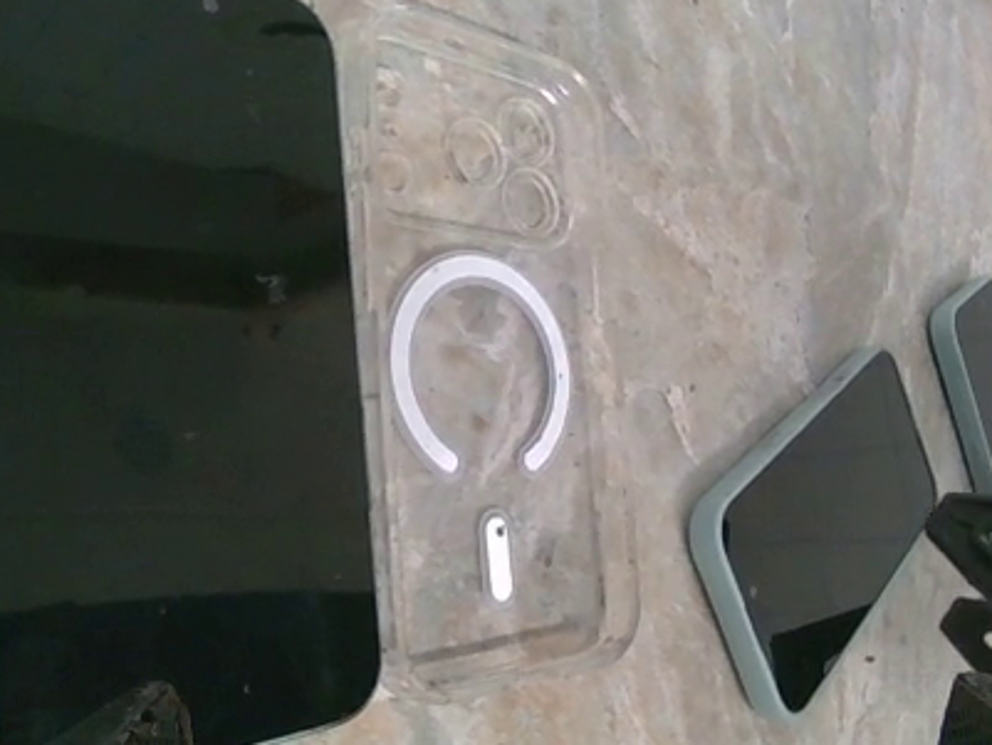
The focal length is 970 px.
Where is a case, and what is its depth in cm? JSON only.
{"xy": [473, 134], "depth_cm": 24.4}
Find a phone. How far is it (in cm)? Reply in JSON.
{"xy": [166, 498], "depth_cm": 16.7}
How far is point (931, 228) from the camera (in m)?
0.446
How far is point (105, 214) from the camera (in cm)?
16.6
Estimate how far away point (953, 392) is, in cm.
42.4
